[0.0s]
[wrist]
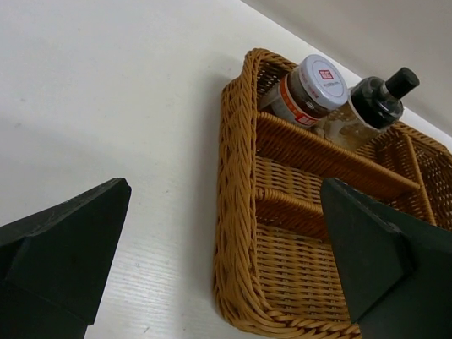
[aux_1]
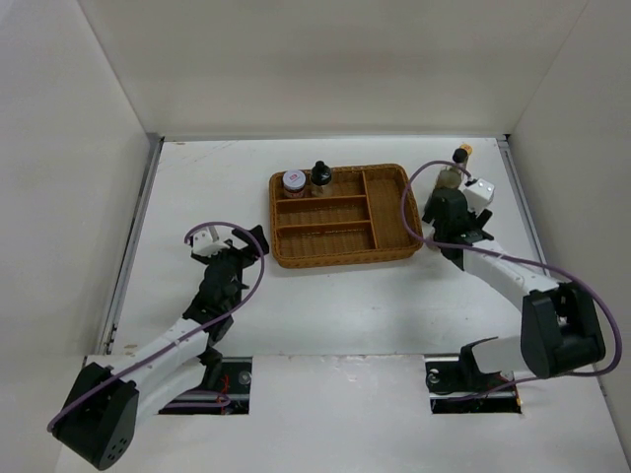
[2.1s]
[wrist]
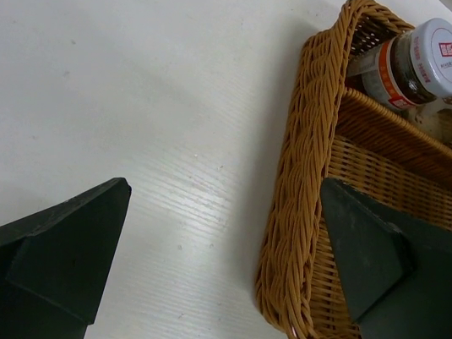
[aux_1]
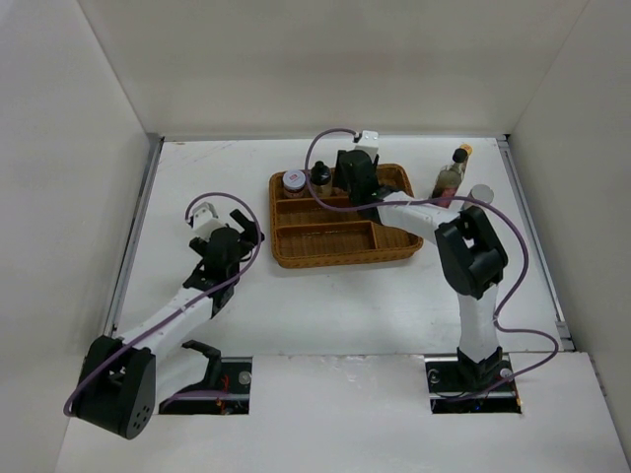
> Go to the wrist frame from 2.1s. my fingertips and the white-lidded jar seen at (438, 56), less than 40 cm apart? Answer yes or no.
Yes.
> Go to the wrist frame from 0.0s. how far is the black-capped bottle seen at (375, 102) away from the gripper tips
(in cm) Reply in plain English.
The Euclidean distance from the gripper fingertips to the black-capped bottle seen at (375, 102) is 26.0 cm.
